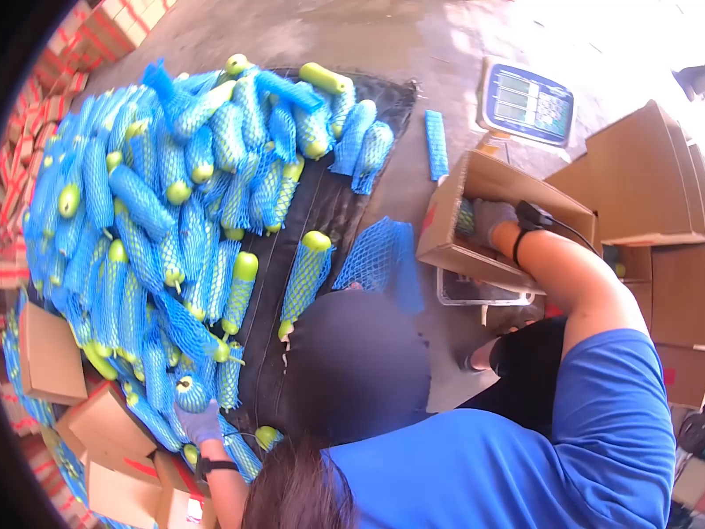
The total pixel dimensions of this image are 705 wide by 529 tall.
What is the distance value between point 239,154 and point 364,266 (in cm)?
42.0

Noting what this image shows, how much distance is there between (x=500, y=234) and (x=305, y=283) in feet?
1.491

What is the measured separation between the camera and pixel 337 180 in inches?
28.39

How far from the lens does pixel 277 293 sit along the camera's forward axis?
721mm

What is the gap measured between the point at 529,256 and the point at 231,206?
2.142 ft

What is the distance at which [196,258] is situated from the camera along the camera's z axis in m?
0.559

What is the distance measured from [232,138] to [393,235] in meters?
0.484

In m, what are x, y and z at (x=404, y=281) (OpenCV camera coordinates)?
(0.140, 0.046, 0.712)

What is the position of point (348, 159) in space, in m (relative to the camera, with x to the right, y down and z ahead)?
(-0.016, -0.279, 0.681)

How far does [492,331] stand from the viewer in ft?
2.236

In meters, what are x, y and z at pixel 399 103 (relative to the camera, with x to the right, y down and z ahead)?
(0.133, -0.513, 0.738)

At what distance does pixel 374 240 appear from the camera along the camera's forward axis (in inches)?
27.56

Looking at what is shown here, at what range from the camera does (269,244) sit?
28.68 inches

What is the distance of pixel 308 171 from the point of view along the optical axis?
73.7 centimetres

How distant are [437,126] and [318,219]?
460 millimetres

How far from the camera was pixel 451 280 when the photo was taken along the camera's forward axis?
25.36 inches

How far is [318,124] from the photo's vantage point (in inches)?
24.94

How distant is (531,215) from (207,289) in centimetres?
73.5
